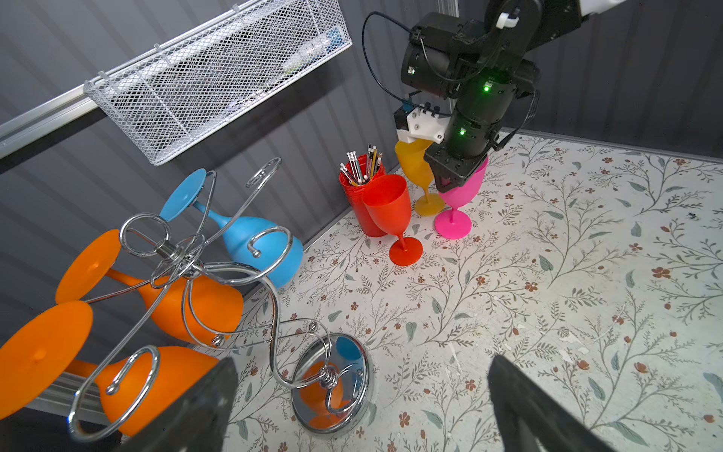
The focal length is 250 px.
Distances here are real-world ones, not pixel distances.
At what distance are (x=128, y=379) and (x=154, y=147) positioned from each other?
0.292 meters

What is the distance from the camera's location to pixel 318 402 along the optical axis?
1.311ft

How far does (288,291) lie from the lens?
0.611 m

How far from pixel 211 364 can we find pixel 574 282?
1.707ft

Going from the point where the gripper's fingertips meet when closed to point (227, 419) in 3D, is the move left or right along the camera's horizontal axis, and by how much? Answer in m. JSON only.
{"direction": "left", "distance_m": 0.046}

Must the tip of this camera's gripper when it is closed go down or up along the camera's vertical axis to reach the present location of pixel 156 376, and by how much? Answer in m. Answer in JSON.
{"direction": "down", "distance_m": 0.032}

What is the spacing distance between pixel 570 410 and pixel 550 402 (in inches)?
13.88

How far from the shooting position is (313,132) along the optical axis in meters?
0.628

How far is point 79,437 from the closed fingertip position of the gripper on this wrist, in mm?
171

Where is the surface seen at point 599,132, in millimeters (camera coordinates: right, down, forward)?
(575, -213, 612)

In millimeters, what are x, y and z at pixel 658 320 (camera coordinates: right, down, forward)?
(391, 116, 333)

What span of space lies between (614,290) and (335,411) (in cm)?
44.6

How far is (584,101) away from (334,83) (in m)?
0.591

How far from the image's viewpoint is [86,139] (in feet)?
1.361

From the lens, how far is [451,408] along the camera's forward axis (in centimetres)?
35.1

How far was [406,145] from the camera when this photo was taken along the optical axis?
1.804ft

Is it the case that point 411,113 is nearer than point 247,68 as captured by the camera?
Yes

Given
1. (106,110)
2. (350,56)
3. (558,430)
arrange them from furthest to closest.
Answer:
(350,56)
(106,110)
(558,430)

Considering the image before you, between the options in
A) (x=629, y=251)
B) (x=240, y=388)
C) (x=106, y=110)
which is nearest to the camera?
(x=106, y=110)

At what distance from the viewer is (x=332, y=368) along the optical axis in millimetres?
421

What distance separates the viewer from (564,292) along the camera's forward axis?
1.290 feet

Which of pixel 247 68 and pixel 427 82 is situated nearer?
pixel 427 82

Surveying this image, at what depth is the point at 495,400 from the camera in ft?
0.296

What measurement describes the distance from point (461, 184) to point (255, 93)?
357 mm

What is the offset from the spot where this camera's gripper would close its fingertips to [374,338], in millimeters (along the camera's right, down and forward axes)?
(24, 138, 364)

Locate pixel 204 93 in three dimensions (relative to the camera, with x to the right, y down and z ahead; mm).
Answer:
(-234, -185, 377)

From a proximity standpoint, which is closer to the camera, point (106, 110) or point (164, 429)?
point (164, 429)
